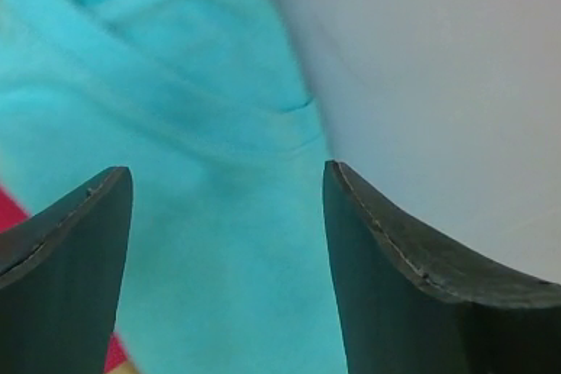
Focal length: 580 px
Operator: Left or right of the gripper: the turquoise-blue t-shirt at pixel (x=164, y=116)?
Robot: Left
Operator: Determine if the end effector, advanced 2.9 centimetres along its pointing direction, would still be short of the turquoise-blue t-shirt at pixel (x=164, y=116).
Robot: Yes
